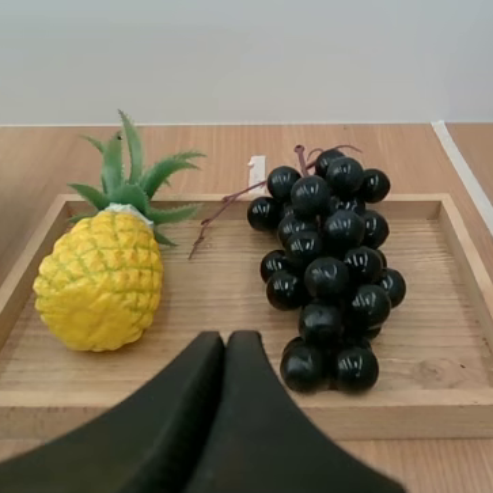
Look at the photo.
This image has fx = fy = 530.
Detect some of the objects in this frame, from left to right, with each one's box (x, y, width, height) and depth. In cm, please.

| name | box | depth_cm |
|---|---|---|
| yellow toy pineapple | [34, 113, 170, 239] | 23.0 |
| black grape bunch | [247, 147, 159, 245] | 24.1 |

